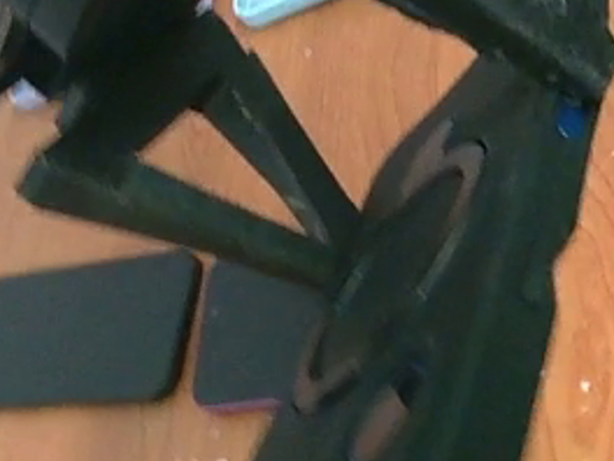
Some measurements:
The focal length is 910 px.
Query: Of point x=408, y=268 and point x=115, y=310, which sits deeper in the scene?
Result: Point x=115, y=310.
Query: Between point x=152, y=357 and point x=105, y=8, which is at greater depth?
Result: Point x=152, y=357.
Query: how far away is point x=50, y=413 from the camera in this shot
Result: About 42.9 centimetres.
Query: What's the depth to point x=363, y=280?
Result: About 16.5 centimetres.
